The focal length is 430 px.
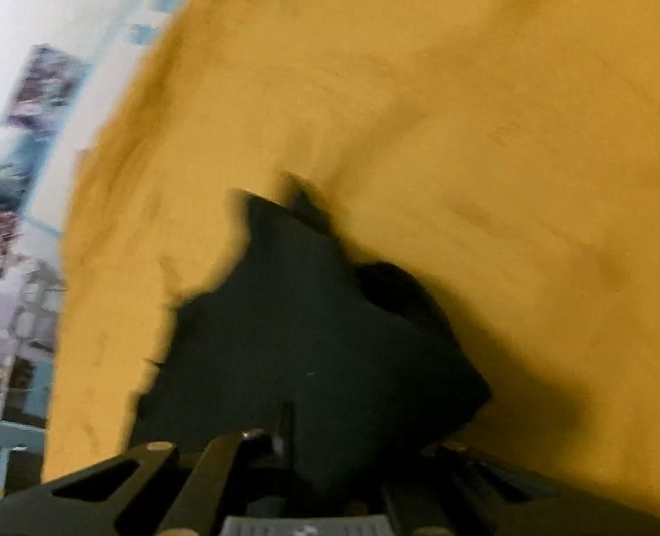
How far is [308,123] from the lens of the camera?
447 mm

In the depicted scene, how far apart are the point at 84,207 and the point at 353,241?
161.8 centimetres

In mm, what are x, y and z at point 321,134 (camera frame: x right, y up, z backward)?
(-8, 131, -408)

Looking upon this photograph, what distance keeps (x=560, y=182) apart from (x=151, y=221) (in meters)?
0.93

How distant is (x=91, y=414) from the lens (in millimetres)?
745

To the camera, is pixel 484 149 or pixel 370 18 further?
pixel 370 18

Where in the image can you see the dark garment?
(305,328)

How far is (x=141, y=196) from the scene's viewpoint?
119.7 cm

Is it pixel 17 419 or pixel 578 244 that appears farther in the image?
pixel 17 419

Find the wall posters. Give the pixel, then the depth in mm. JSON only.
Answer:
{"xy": [18, 154], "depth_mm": 1685}

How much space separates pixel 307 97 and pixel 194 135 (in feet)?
1.79

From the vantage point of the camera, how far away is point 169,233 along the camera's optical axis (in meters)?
0.75

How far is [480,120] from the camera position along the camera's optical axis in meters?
0.25

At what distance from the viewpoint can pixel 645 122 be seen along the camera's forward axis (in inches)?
6.21

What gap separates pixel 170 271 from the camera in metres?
0.63

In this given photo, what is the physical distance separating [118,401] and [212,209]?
349 millimetres

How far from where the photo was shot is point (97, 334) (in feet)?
3.16

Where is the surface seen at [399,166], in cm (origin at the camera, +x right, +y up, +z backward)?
(4.8, 7.1, -29.3)
